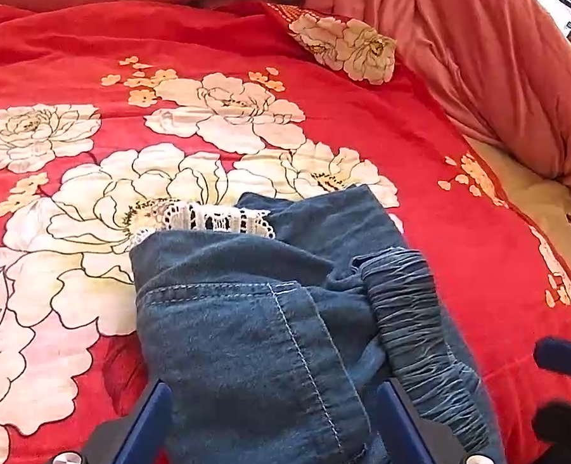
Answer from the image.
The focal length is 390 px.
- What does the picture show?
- A gripper is over a folded blue denim garment with a bit of white lacy trim behind it, lying on red bedding printed with large pale flowers.
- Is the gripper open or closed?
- It's open.
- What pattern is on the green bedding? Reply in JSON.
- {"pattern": "large pale flowers", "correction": "the bedding is red, not green"}
- So is the point at (417, 10) further from the camera than 24 cm, would you say? Return a boolean.
- True
- How far is the point at (289, 428) from me, looking through this camera in cm? Round it. Tell me briefly.
- Roughly 13 cm.
- How much extra distance from the camera does the point at (478, 178) have compared with the point at (32, 334) in cm? Round it. Tell me briefly.
- Close to 28 cm.
- Which of the two, the gathered waistband at pixel (423, 331) or the point at (226, 405), is further from the camera? Answer in a sentence.
- The gathered waistband at pixel (423, 331) is further.
